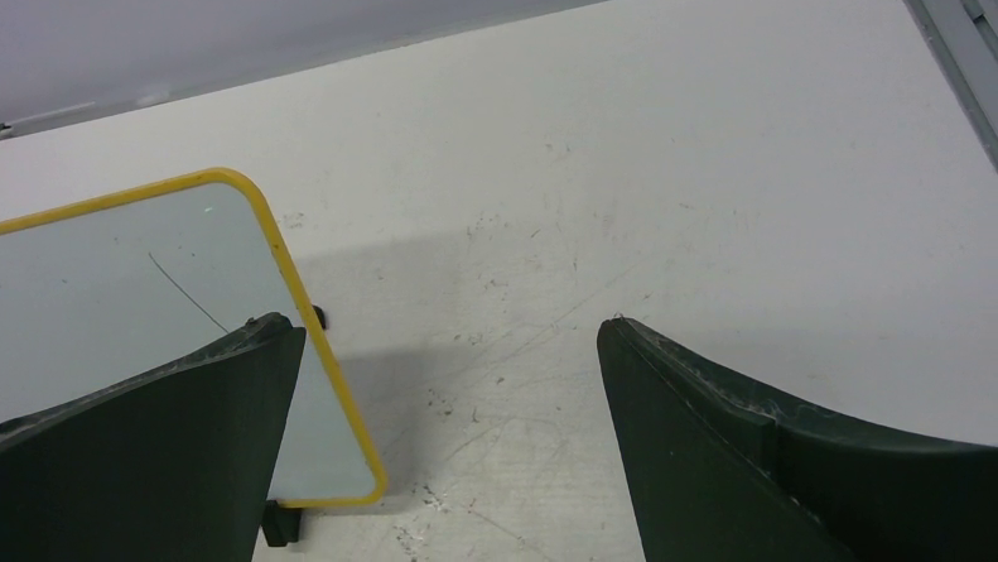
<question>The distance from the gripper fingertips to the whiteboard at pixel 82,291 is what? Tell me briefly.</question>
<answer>My estimate: 24.5 cm.</answer>
